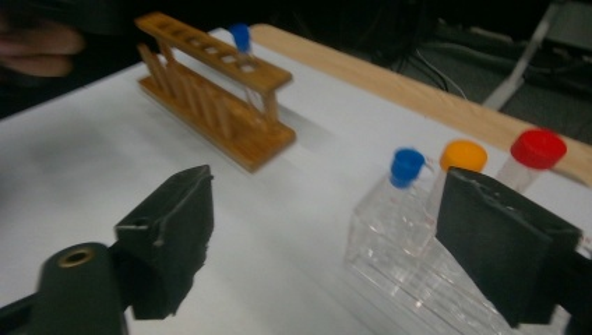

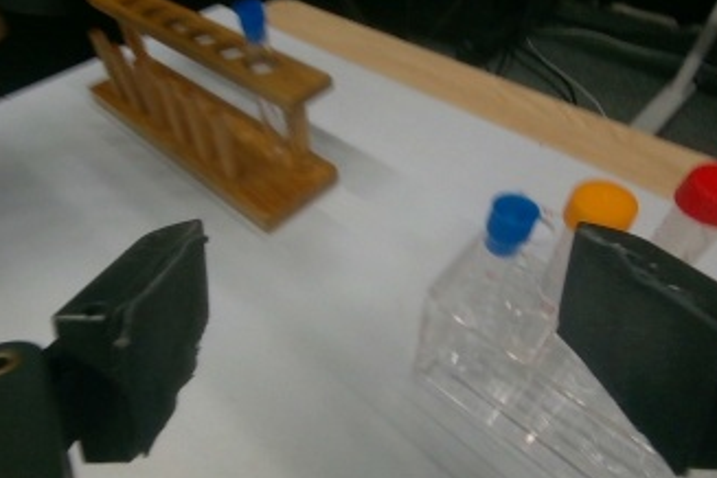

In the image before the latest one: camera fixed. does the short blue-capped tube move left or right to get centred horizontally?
Left
